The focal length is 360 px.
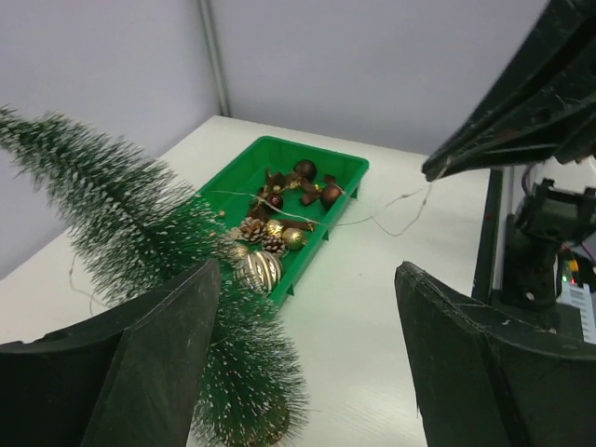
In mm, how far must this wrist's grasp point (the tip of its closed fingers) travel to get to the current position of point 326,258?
452

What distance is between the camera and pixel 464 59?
703 mm

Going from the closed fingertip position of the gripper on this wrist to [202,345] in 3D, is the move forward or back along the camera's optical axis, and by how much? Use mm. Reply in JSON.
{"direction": "back", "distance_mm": 25}

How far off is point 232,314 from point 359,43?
69.0 cm

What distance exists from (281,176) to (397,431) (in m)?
0.452

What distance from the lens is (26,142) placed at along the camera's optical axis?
20.0 cm

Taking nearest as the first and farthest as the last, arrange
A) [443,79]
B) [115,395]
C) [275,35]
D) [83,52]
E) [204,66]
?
[115,395] < [83,52] < [443,79] < [275,35] < [204,66]

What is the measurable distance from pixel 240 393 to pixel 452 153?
0.791ft

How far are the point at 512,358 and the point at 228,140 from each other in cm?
88.7

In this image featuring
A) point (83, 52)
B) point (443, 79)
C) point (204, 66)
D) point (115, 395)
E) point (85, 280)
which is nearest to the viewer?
point (115, 395)

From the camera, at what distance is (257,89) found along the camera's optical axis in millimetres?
950

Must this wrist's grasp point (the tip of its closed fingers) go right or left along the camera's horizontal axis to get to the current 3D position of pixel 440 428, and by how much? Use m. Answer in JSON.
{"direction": "right", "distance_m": 0.035}

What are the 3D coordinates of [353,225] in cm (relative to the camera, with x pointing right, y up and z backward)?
(9.1, -0.3, -65.3)

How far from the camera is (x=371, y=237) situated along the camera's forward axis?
2.071ft

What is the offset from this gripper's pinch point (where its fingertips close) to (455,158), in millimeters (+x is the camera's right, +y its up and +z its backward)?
(97, 61, -82)

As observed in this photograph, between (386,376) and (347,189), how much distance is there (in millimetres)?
320

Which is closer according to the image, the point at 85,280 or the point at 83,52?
the point at 85,280

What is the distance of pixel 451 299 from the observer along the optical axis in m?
0.099

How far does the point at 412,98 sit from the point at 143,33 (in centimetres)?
58.0

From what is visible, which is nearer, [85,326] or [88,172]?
[85,326]

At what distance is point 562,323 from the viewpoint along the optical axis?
19.00 inches

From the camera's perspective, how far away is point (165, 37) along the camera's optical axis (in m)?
0.787

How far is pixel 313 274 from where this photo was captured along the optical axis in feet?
1.890

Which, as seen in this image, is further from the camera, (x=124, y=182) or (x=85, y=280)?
(x=85, y=280)

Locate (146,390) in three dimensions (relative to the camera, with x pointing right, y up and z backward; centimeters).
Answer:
(-3.6, -3.8, -8.2)

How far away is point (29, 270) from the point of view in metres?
0.603

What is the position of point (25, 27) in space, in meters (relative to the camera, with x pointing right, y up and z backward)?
(-0.421, 0.299, -0.548)
